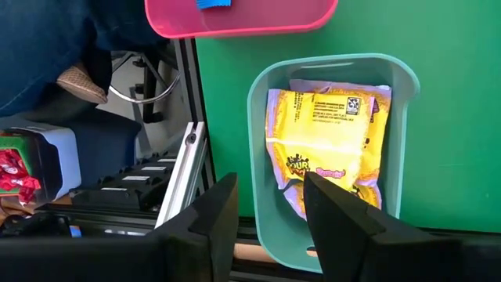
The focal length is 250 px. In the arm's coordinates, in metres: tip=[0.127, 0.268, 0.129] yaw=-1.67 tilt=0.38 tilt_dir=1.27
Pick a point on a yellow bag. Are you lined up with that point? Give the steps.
Yellow bag: at (329, 149)
Spot straight below the gripper: (307, 132)
Gap right in the picture ≈ 0.016 m
Gap up in the picture ≈ -0.010 m
Picture right, in the arm's axes = (cos(yaw), sin(yaw)) = (cos(-1.67), sin(-1.67)) = (-0.099, -0.995)
Picture up, in the arm's axes = (-sin(yaw), cos(yaw)) = (0.995, -0.099)
Move = gap right × picture right + gap up × picture up = 0.016 × (-0.099, -0.995) + (-0.010) × (0.995, -0.099) = (-0.012, -0.015) m
New position = tip + move = (0.127, 0.268) + (-0.012, -0.015) = (0.115, 0.253) m
Distance to move = √((-0.012)² + (-0.015)²) = 0.019 m
Lined up (within 0.02 m)? 0.019 < 0.02, so yes
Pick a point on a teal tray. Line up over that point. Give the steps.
Teal tray: at (399, 157)
Spot straight below the gripper: (307, 132)
Gap right in the picture ≈ 0.062 m
Gap up in the picture ≈ -0.010 m
Picture right, in the arm's axes = (cos(yaw), sin(yaw)) = (cos(-1.67), sin(-1.67)) = (-0.099, -0.995)
Picture up, in the arm's axes = (-sin(yaw), cos(yaw)) = (0.995, -0.099)
Move = gap right × picture right + gap up × picture up = 0.062 × (-0.099, -0.995) + (-0.010) × (0.995, -0.099) = (-0.016, -0.061) m
New position = tip + move = (0.127, 0.268) + (-0.016, -0.061) = (0.111, 0.207) m
Distance to move = √((-0.016)² + (-0.061)²) = 0.063 m
Already lined up (within 0.02 m)? 0.063 ≥ 0.02, so no
